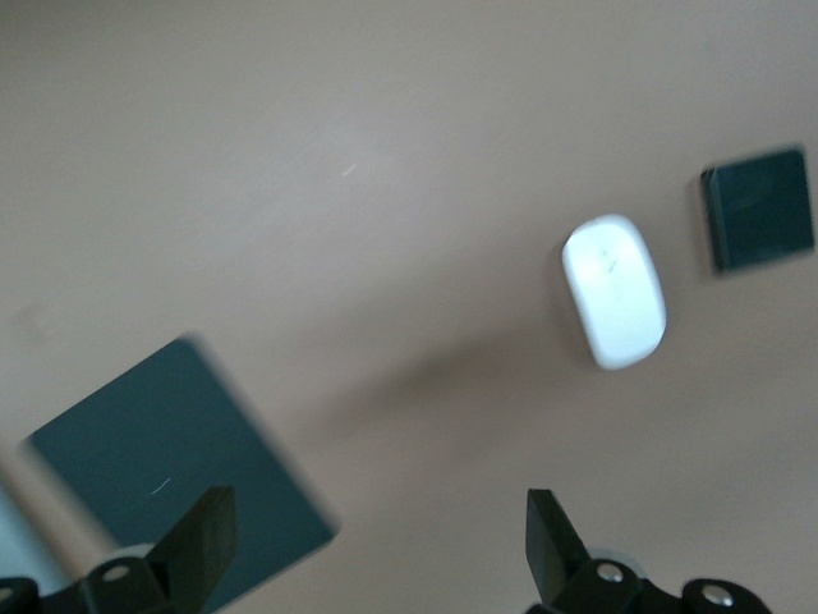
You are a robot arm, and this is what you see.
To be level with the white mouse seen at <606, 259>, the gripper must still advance 20.9 cm.
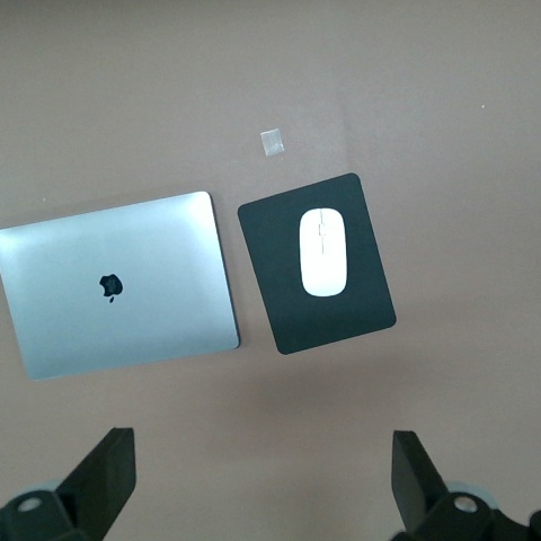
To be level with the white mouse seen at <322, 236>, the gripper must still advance 40.7 cm.
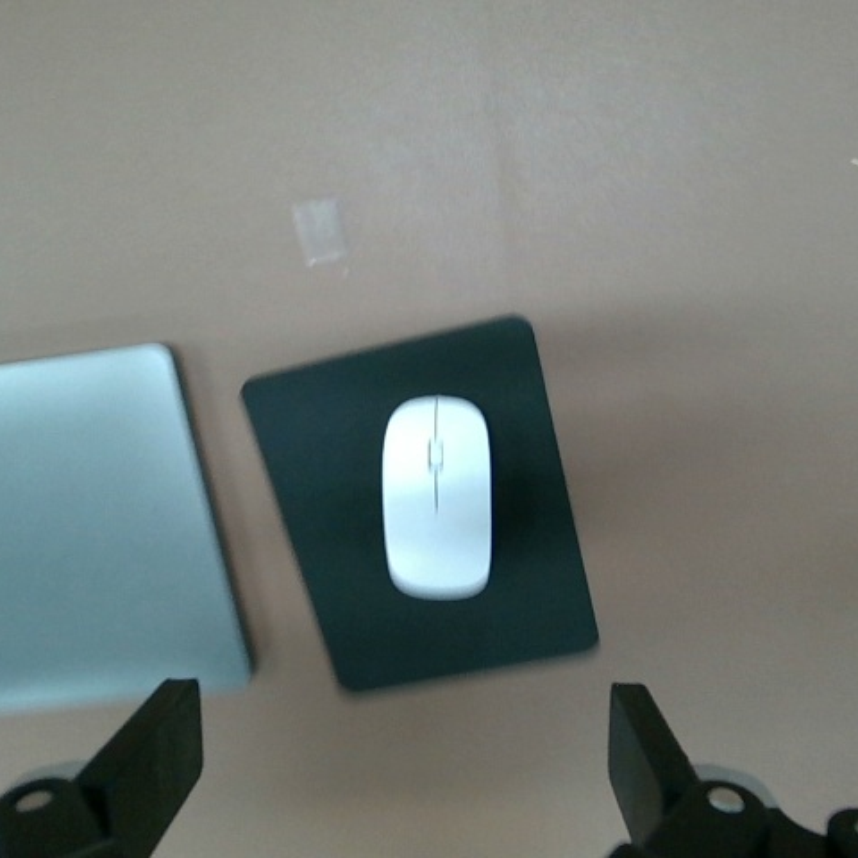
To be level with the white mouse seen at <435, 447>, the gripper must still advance 21.3 cm.
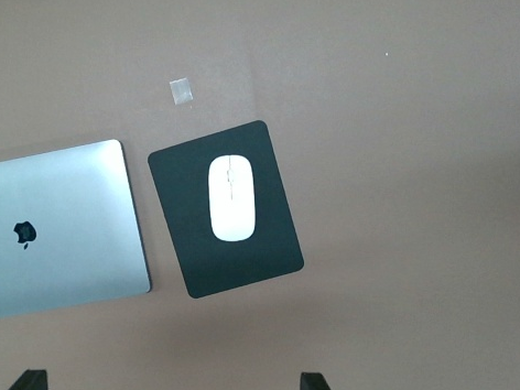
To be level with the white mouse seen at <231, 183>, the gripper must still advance 40.6 cm.
